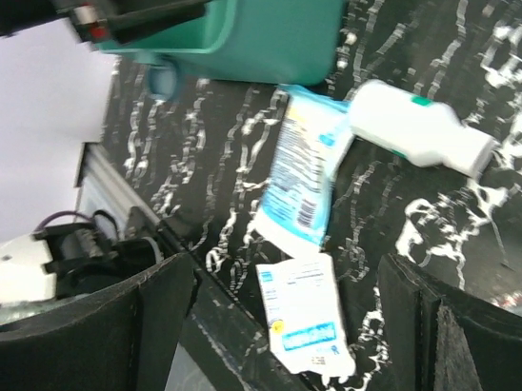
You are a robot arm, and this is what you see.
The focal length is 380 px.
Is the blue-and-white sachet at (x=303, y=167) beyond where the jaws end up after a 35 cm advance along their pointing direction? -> No
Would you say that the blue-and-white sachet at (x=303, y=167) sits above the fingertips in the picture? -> Yes
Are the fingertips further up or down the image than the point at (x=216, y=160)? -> Down
